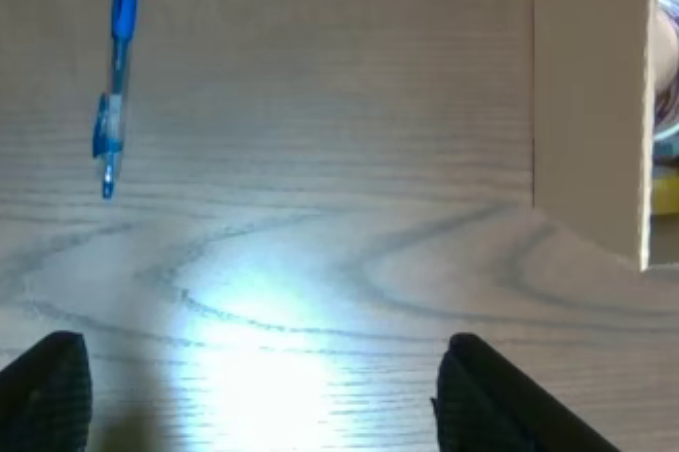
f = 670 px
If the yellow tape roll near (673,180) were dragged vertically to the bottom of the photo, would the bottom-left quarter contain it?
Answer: no
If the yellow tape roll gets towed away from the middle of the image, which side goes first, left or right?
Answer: right
